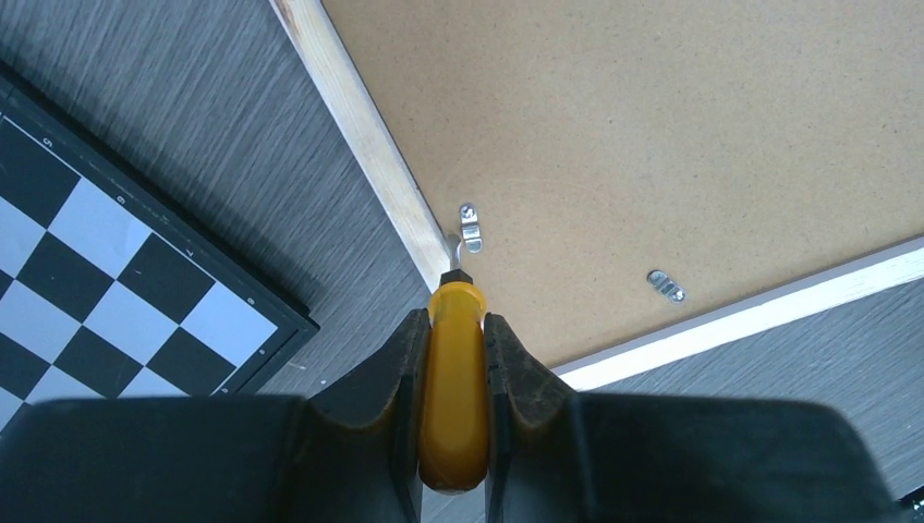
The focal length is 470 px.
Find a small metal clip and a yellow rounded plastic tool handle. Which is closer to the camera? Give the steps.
Small metal clip: at (466, 211), depth ≈ 21.6 cm
Yellow rounded plastic tool handle: at (460, 465), depth ≈ 5.0 cm
Compare the depths: 5.0 < 21.6
Closer to the camera: yellow rounded plastic tool handle
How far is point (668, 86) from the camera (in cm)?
18.9
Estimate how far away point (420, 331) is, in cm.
11.9
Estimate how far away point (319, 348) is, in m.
0.26
